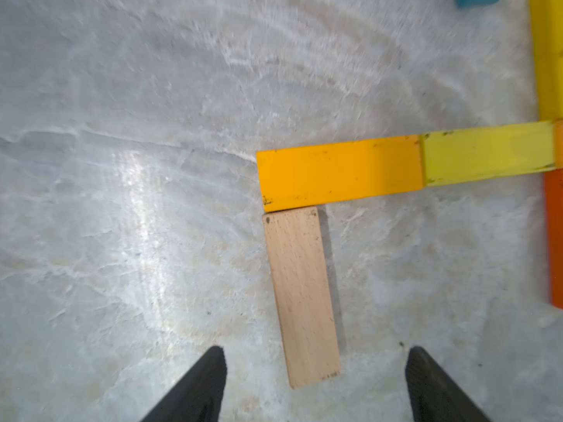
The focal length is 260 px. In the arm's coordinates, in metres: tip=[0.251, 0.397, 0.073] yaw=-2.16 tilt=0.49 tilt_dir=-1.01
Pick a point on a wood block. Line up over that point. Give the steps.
Wood block: at (292, 226)
Where the gripper would land: (302, 313)
Gap right in the image ≈ -0.006 m
Gap up in the image ≈ 0.043 m
Image right, in the arm's axes = (cos(yaw), sin(yaw)) = (cos(-2.16), sin(-2.16)) = (-0.556, -0.831)
Image up, in the arm's axes = (-sin(yaw), cos(yaw)) = (0.831, -0.556)
Move = gap right × image right + gap up × image up = -0.006 × (-0.556, -0.831) + 0.043 × (0.831, -0.556) = (0.039, -0.019) m
New position = tip + move = (0.251, 0.397) + (0.039, -0.019) = (0.290, 0.378) m
Length of the move = √(0.039² + (-0.019)²) = 0.043 m
Already lined up (within 0.02 m)? 0.043 ≥ 0.02, so no
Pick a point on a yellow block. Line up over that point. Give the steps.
Yellow block: at (465, 155)
Where the gripper would land: (302, 313)
Gap right in the image ≈ 0.093 m
Gap up in the image ≈ 0.080 m
Image right, in the arm's axes = (cos(yaw), sin(yaw)) = (cos(-2.16), sin(-2.16)) = (-0.556, -0.831)
Image up, in the arm's axes = (-sin(yaw), cos(yaw)) = (0.831, -0.556)
Move = gap right × image right + gap up × image up = 0.093 × (-0.556, -0.831) + 0.080 × (0.831, -0.556) = (0.015, -0.122) m
New position = tip + move = (0.251, 0.397) + (0.015, -0.122) = (0.266, 0.275) m
Length of the move = √(0.015² + (-0.122)²) = 0.123 m
Already lined up (within 0.02 m)? 0.123 ≥ 0.02, so no
